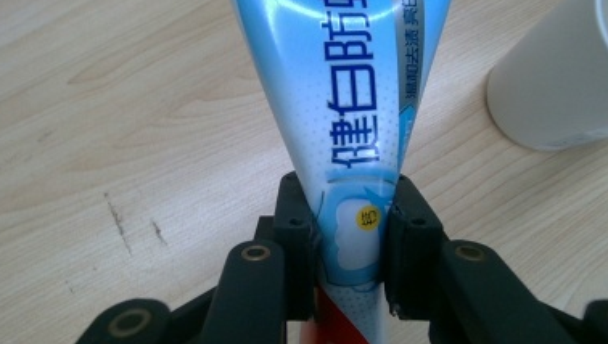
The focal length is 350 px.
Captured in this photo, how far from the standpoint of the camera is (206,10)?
23.9 centimetres

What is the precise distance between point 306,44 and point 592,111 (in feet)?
0.50

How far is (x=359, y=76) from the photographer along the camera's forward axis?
0.07 m

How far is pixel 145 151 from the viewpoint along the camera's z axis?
0.23 meters

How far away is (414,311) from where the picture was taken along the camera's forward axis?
0.08 m

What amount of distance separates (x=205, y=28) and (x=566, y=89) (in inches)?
8.34

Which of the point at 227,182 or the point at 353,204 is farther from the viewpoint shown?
the point at 227,182

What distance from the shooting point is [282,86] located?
73 millimetres

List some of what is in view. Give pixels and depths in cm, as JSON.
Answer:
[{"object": "white mug", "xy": [578, 65], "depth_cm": 14.4}, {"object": "toothpaste tube", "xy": [345, 89], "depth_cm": 7.1}]

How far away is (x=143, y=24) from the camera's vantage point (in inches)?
9.40

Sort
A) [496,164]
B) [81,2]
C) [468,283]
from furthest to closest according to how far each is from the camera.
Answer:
[81,2], [496,164], [468,283]

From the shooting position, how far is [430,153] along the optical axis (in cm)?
22.2

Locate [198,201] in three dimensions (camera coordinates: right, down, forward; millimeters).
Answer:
(-66, 19, 219)

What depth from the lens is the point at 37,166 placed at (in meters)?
0.22

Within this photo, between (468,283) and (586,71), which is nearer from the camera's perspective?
(468,283)

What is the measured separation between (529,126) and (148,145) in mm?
231

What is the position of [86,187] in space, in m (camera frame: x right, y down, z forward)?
(-0.139, 0.010, 0.222)

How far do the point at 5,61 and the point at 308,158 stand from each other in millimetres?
269
